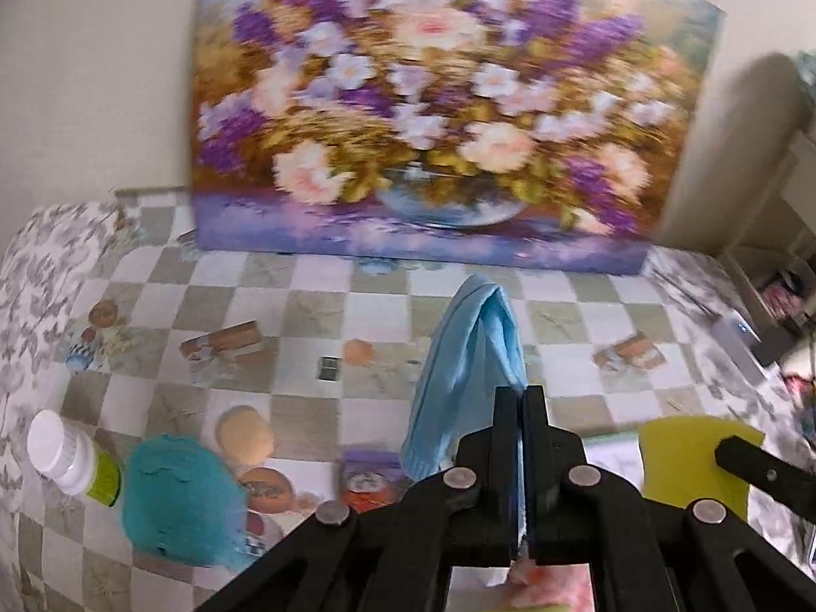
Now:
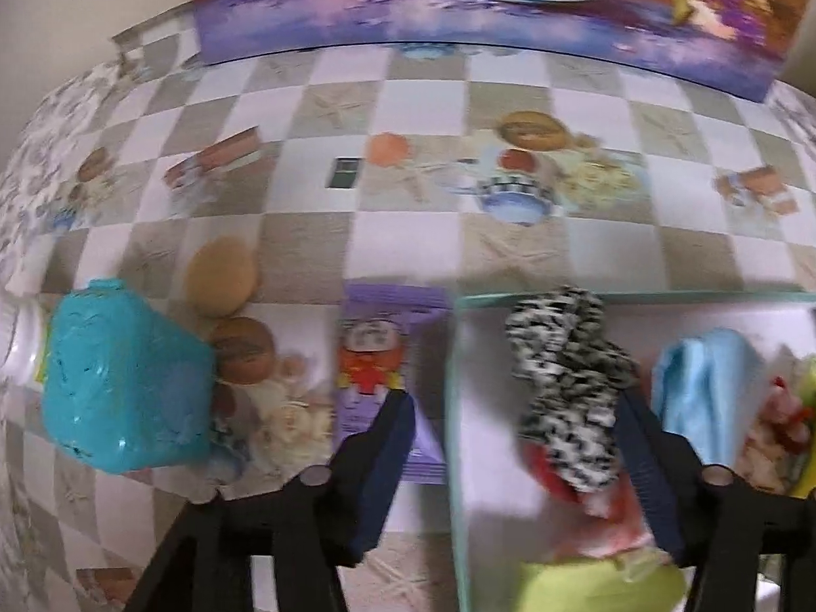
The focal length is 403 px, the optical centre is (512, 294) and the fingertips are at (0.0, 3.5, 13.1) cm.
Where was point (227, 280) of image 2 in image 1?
[250, 440]
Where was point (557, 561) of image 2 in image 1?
[499, 611]
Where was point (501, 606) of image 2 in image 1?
out of view
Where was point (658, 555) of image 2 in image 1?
[572, 611]
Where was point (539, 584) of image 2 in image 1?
out of view
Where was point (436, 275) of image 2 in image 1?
[402, 443]
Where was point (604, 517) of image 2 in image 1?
[526, 583]
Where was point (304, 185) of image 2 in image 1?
[300, 376]
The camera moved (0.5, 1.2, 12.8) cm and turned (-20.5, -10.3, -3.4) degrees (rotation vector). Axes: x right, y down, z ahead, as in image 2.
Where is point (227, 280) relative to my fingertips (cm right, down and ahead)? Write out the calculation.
In image 1: (250, 440)
Lens distortion: too large to triangulate
Depth ≈ 20.3 cm
Right of the camera ≈ -17.5 cm
Down from the camera ≈ -0.8 cm
Offset = (right, down, depth) − fingertips = (-17.5, -0.8, 20.3) − (0.0, 3.5, 13.1) = (-17.5, -4.3, 7.2) cm
Between the fingers? no
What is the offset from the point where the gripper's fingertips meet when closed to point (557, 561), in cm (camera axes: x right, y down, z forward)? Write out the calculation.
In image 1: (499, 611)
Lens distortion: too large to triangulate
Depth ≈ 15.8 cm
Right of the camera ≈ 2.1 cm
Down from the camera ≈ 12.5 cm
Offset = (right, down, depth) − fingertips = (2.1, 12.5, 15.8) − (0.0, 3.5, 13.1) = (2.1, 9.0, 2.7) cm
Between the fingers? no
